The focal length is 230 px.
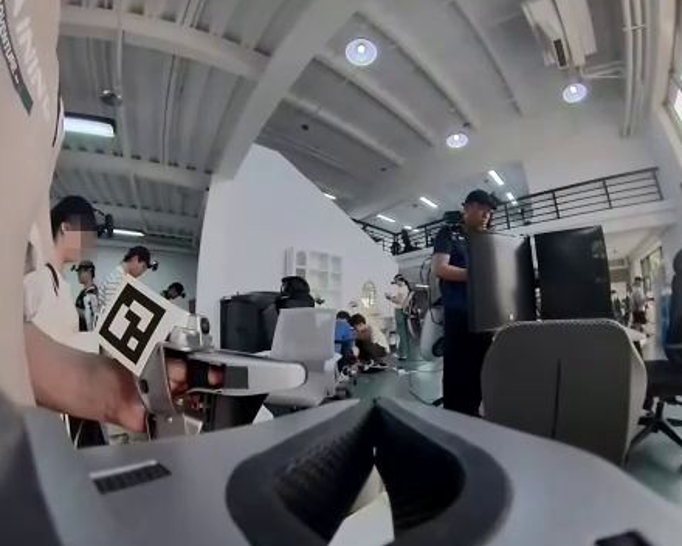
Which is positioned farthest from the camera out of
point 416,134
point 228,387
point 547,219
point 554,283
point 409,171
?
point 409,171

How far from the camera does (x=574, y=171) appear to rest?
11.662ft

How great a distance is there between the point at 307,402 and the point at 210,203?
7.527 ft

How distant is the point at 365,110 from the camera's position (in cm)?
544.3

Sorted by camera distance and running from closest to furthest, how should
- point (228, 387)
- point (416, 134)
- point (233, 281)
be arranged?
point (228, 387) < point (233, 281) < point (416, 134)

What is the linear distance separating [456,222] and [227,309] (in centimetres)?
220.7

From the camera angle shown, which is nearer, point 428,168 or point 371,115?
point 371,115

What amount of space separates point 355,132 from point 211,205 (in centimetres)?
515.4

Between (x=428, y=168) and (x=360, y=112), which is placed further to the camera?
(x=428, y=168)

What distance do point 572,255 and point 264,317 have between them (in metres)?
2.31

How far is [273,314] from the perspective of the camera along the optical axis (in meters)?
2.14

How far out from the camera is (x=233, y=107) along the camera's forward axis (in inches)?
67.60

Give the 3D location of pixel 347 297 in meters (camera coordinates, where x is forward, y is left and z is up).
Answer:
(4.453, -0.129, -0.460)

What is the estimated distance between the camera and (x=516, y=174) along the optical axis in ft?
17.80

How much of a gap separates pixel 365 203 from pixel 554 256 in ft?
25.85

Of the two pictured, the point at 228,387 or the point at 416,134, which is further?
the point at 416,134

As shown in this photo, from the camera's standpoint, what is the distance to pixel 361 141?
20.745 ft

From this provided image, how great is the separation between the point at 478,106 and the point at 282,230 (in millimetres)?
5761

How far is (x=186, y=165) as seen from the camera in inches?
101.86

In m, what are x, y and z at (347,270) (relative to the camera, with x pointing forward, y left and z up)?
(4.535, -0.132, 0.046)

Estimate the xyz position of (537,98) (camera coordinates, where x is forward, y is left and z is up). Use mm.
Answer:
(3707, -4519, 4324)

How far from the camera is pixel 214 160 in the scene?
2547 mm

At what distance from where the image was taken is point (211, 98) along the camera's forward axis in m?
1.65
